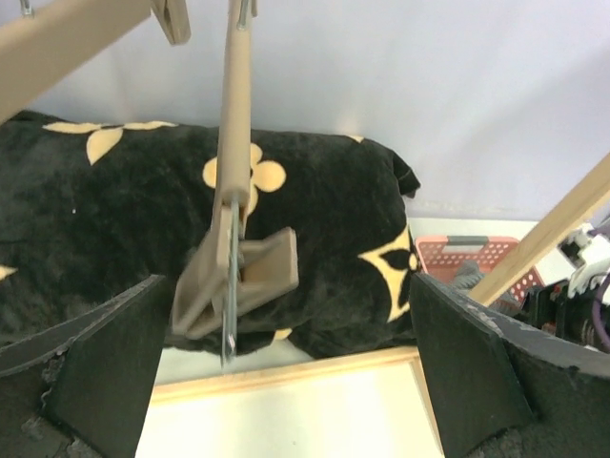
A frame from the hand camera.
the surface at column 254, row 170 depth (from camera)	51.5 centimetres.
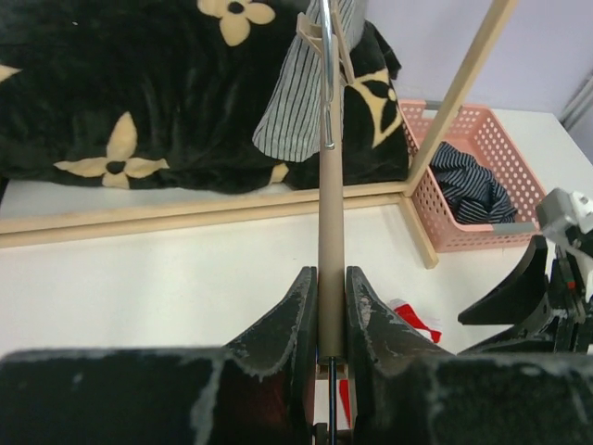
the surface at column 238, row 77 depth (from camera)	53.3 centimetres.
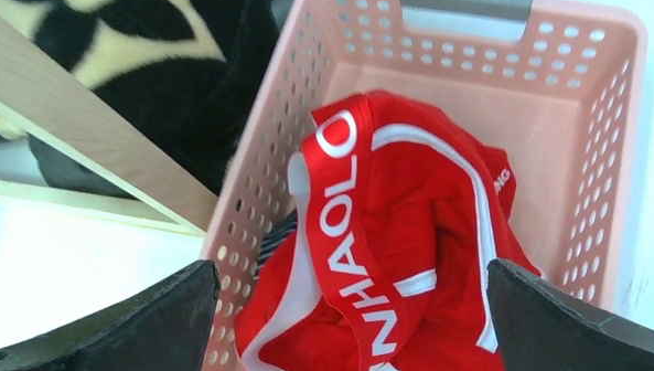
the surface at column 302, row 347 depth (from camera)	23.7 centimetres.
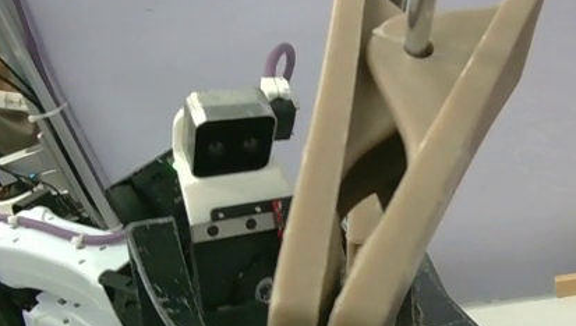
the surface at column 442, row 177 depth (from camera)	7.7 centimetres.
